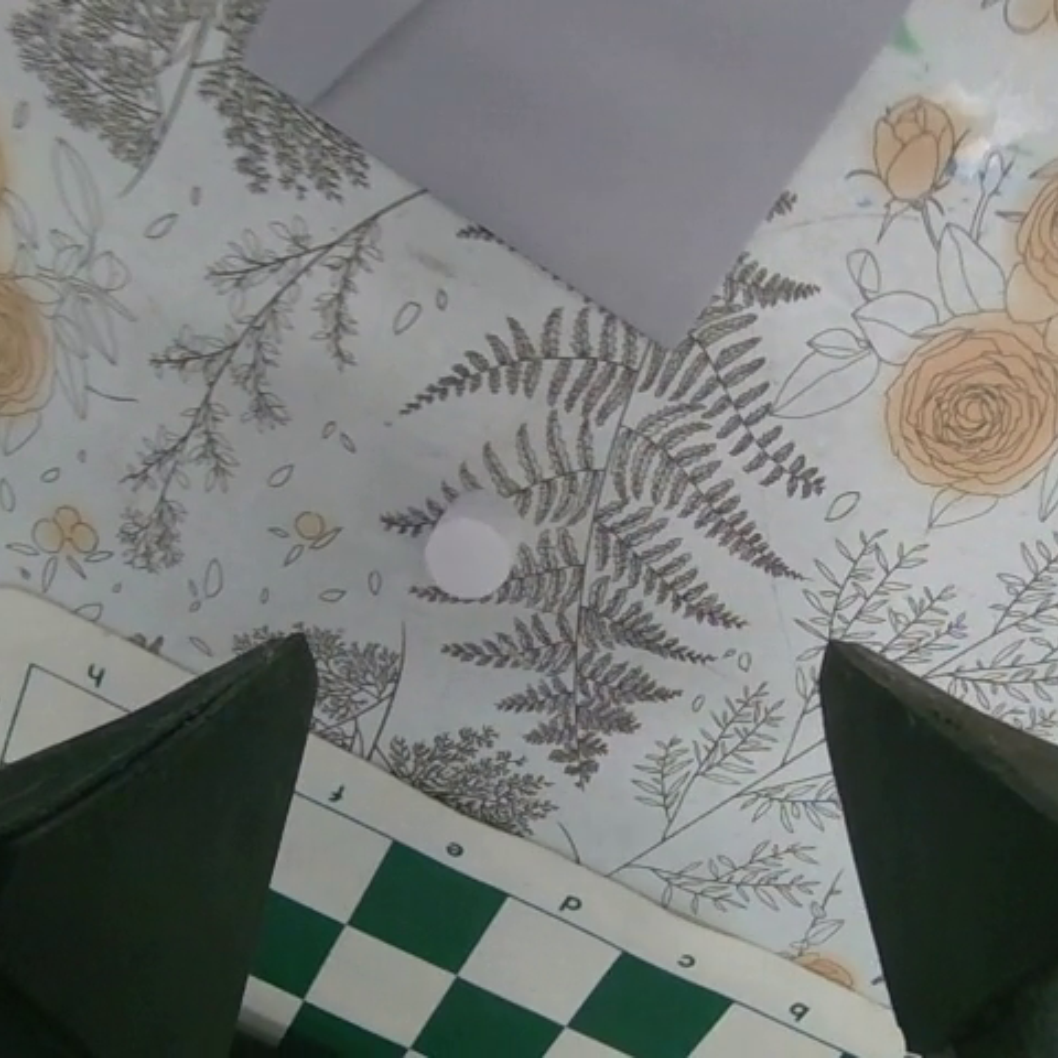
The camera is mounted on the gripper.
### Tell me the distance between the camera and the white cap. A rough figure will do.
0.21 meters.

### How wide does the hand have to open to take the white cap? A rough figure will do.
0.02 meters.

